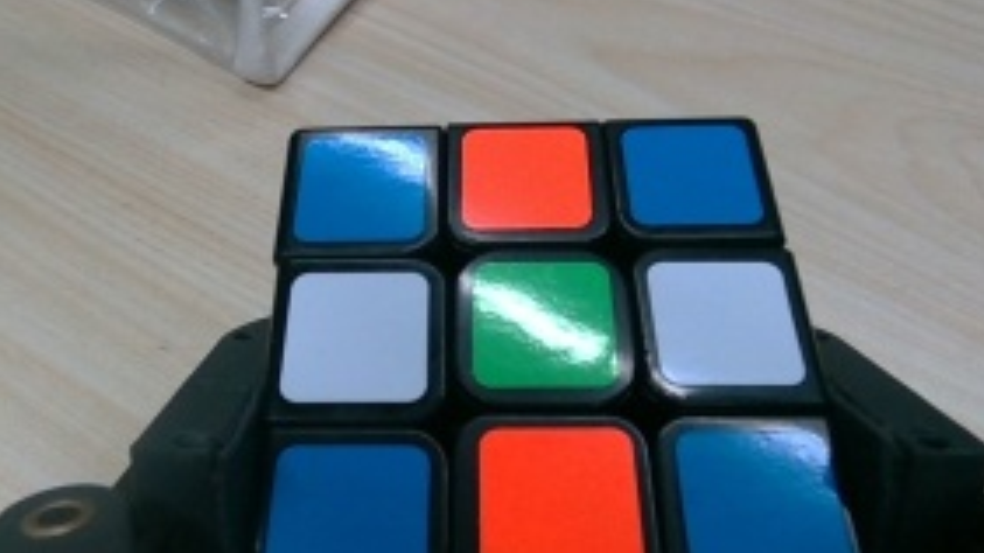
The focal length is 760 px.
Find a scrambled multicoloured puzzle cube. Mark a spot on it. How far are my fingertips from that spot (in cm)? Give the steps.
Where the fingertips would meet: at (517, 358), depth ≈ 11.2 cm
Scrambled multicoloured puzzle cube: at (548, 477), depth ≈ 6.4 cm
Ahead = object depth - fingertip depth = 6.4 - 11.2 = -4.8 cm
Right of the fingertips ≈ -0.1 cm
Down from the fingertips ≈ 0.7 cm
Straight-line distance = √(ahead² + right² + down²) = √((-4.8)² + (-0.1)² + 0.7²) = 4.9 cm
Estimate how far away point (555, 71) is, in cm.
19.0
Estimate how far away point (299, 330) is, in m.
0.072
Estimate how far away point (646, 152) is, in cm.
7.8
